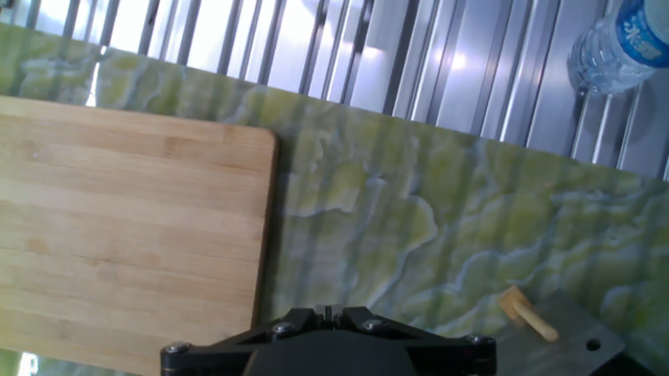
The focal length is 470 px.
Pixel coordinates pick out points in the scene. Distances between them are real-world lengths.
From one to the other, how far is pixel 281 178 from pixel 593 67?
0.275 metres

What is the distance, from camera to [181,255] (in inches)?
16.86

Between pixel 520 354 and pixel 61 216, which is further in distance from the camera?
pixel 61 216

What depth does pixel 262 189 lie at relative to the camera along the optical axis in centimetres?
42.2

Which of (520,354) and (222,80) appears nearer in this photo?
(520,354)

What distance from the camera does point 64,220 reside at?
17.28 inches

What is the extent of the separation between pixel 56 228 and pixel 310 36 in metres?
0.295

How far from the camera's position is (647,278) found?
1.320 ft

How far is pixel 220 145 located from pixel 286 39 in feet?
0.384

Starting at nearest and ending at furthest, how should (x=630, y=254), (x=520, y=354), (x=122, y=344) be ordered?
(x=520, y=354) < (x=630, y=254) < (x=122, y=344)

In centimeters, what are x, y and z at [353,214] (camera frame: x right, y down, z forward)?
(1.5, 2.8, 42.9)

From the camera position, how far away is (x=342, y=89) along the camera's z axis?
0.433m

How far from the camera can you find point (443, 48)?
424 mm

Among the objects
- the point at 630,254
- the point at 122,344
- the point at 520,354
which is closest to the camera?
the point at 520,354

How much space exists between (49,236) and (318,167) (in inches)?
10.13

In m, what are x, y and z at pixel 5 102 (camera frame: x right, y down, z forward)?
(-0.313, -0.076, 0.446)

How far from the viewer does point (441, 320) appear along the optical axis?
420mm

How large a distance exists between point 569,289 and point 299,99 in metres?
0.291

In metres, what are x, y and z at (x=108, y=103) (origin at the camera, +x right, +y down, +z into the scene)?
(-0.219, -0.076, 0.454)

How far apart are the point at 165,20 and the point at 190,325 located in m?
0.286

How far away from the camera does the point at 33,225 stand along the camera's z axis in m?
0.442

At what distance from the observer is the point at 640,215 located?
1.324ft
